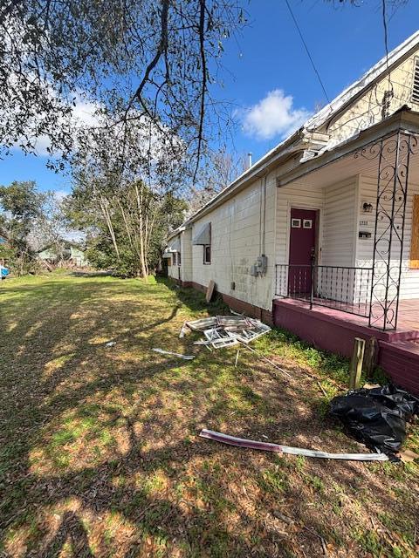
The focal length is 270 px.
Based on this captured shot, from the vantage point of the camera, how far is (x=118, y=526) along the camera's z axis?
1.77m

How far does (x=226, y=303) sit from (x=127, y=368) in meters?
4.86

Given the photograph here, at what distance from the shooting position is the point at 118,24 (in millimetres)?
3195

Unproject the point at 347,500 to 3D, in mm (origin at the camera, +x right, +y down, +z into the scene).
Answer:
(1013, 1627, 1958)

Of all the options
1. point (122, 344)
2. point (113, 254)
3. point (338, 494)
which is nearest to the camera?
point (338, 494)

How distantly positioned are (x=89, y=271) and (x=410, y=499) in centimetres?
3304

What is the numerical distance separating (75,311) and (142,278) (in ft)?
39.8

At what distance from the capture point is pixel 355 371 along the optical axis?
332 cm

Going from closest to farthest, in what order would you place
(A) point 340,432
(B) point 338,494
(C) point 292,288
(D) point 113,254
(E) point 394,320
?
1. (B) point 338,494
2. (A) point 340,432
3. (E) point 394,320
4. (C) point 292,288
5. (D) point 113,254

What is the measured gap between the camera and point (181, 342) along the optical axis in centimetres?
554

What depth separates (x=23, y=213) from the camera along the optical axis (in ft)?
85.7

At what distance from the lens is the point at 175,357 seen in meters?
4.68

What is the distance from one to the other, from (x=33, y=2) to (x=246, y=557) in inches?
216

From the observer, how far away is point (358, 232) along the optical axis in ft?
17.7

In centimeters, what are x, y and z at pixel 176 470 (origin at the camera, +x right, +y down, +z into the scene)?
(-27, 160, 224)

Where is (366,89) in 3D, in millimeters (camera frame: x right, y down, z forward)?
(2997, -3632, 5113)

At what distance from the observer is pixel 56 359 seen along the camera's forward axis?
4.64 meters

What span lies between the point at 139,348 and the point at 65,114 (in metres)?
4.04

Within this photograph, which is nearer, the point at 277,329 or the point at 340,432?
the point at 340,432

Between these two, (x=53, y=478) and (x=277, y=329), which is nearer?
(x=53, y=478)

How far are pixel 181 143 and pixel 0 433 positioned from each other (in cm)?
458

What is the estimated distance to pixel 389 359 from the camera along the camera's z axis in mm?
3342

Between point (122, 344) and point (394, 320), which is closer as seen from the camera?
point (394, 320)
